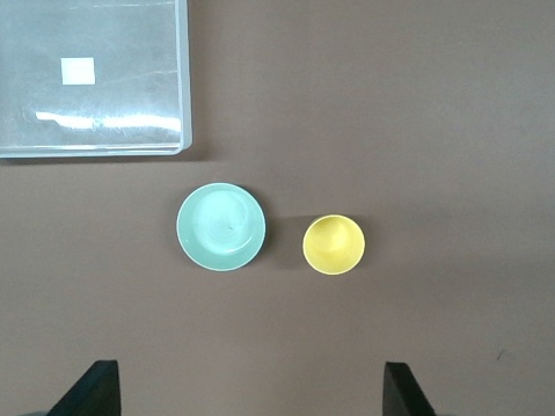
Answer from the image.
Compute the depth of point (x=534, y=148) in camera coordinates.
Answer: 627 millimetres
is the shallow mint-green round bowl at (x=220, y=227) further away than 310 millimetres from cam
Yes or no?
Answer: yes
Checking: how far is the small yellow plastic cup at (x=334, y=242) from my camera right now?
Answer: 610 millimetres
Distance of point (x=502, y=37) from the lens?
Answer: 612 millimetres
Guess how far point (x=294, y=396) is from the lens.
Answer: 670 millimetres
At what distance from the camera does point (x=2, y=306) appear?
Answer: 660 millimetres
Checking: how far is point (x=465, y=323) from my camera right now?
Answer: 655 millimetres
